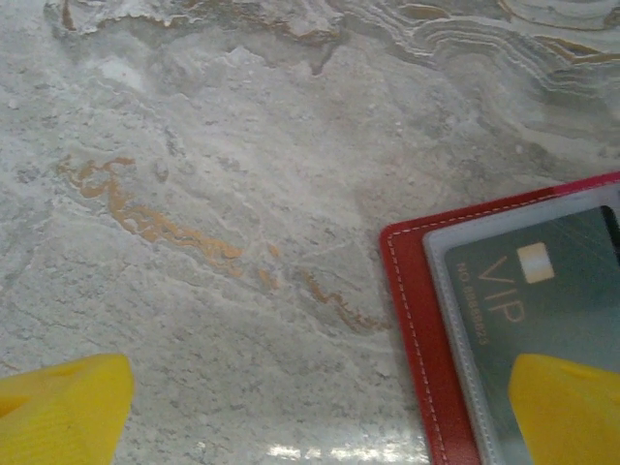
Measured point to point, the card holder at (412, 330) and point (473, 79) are 9 cm apart.
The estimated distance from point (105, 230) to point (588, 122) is 17 cm.
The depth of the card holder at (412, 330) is 12 cm.
